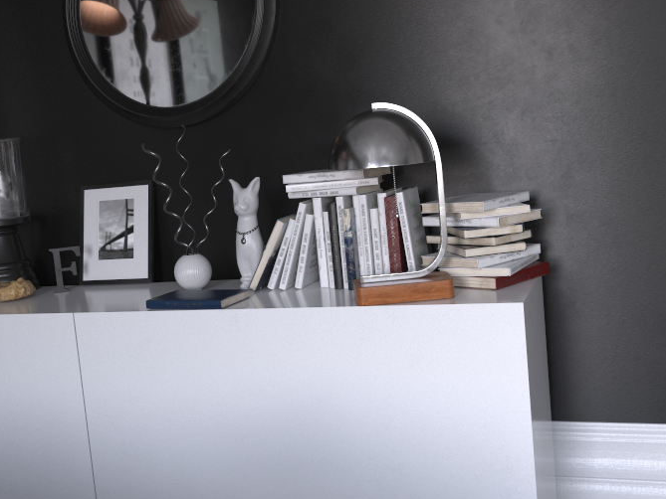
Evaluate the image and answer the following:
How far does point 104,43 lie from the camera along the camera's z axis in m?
3.44

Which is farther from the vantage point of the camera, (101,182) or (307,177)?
(101,182)

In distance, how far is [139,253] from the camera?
3465mm

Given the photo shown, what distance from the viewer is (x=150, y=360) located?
286 centimetres

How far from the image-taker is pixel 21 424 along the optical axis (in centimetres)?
306

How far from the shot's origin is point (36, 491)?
3086 mm

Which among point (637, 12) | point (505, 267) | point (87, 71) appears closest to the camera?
point (505, 267)

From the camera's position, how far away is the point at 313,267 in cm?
308

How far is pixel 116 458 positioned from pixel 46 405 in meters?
0.32

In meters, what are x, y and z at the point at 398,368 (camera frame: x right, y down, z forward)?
(0.19, 0.35, 2.60)

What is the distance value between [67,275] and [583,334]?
2083 millimetres

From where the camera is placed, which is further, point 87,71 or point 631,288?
point 87,71

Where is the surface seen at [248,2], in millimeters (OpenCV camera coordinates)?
(-312, -913, 3230)

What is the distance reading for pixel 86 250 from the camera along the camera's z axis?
140 inches

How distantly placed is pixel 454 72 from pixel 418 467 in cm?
134

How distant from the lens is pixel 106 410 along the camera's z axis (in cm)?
294

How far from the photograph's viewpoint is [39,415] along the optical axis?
3.03m

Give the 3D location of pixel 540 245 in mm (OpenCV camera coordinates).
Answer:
(668, -15, 2897)

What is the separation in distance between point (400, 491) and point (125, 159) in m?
1.73

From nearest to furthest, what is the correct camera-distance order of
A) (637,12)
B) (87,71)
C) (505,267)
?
(505,267) < (637,12) < (87,71)

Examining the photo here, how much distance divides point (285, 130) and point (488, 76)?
30.2 inches

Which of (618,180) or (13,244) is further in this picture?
(13,244)

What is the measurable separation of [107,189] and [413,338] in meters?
1.58
